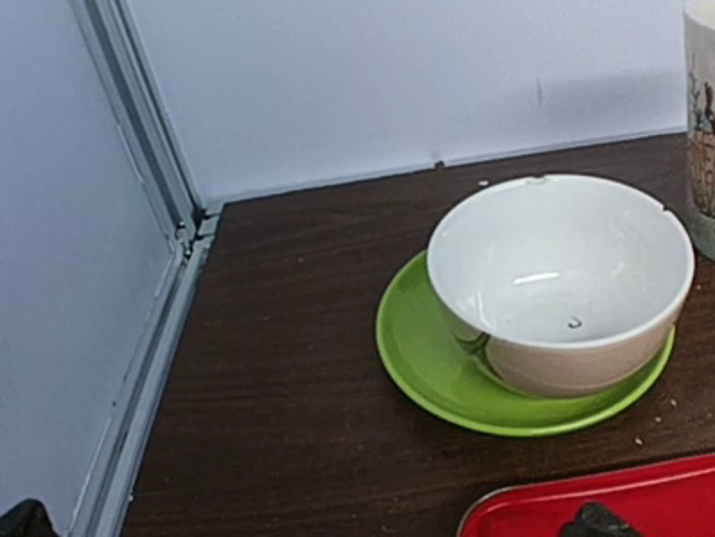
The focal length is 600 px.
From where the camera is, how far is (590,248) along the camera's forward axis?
0.291m

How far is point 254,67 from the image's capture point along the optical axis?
0.448m

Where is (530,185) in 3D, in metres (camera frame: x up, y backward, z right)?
(0.040, -0.292, 0.087)

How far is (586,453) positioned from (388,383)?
10.5 cm

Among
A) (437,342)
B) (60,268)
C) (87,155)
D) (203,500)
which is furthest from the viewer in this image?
(87,155)

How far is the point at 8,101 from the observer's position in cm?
29.4

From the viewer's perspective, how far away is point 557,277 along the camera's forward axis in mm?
302

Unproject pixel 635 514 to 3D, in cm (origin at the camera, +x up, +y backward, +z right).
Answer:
(-10.0, -21.5, 11.3)

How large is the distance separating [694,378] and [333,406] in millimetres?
179

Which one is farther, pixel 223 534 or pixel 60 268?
pixel 60 268

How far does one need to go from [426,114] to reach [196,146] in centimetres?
19.4

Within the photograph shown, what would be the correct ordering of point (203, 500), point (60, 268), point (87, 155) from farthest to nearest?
point (87, 155)
point (60, 268)
point (203, 500)

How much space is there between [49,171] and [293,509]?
0.800 ft

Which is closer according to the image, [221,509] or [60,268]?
[221,509]

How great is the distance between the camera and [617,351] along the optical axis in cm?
20.8

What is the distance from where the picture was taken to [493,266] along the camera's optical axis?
0.296 meters

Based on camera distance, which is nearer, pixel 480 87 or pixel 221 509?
pixel 221 509

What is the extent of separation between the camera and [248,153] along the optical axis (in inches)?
19.44

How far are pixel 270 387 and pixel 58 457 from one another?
0.125 meters

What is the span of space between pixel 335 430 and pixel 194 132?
0.303m

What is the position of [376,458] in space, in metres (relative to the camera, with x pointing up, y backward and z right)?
(-0.086, -0.266, 0.009)

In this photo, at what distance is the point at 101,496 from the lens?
0.908 ft

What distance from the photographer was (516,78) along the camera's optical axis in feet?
1.472
